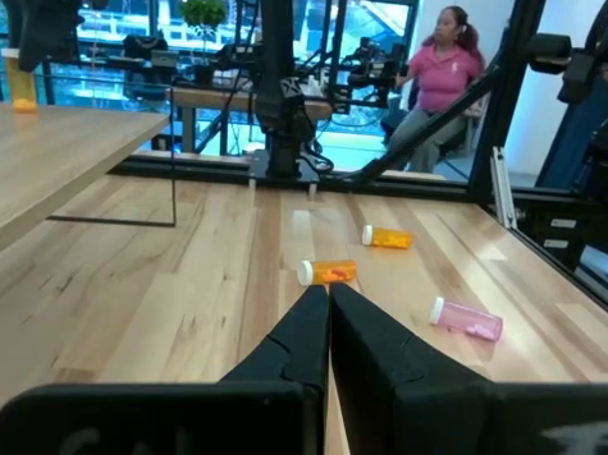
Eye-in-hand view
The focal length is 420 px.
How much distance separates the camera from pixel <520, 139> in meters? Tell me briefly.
Looking through the camera, pixel <520, 139> is about 3.767m away.
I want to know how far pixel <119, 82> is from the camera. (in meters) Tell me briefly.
From the viewpoint of this photo, pixel <119, 82> is 4.276m away.
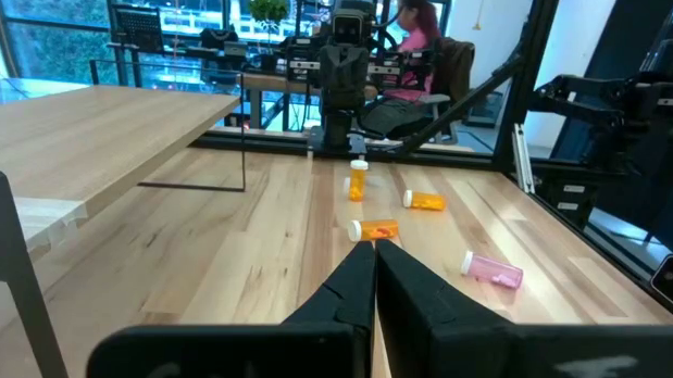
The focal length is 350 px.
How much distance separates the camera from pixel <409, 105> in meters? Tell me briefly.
Looking through the camera, pixel <409, 105> is about 0.745m away.
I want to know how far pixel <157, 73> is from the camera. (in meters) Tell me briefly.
From the viewpoint of this photo, pixel <157, 73> is 4.269m away.
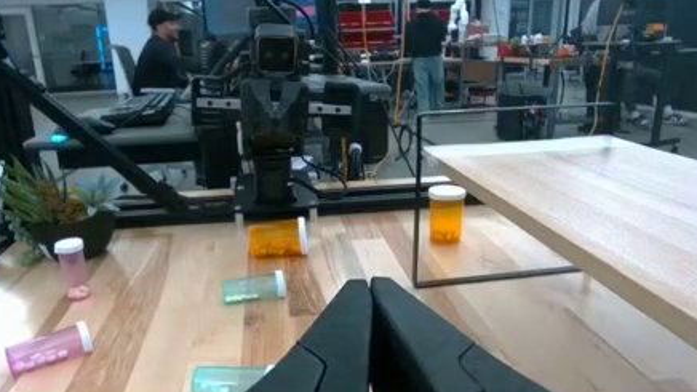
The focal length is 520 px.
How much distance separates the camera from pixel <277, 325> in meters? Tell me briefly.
Looking through the camera, pixel <277, 325> is about 0.467m away.
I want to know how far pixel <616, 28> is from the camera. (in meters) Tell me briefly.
From the viewpoint of this photo, pixel <616, 28> is 3.969m away.
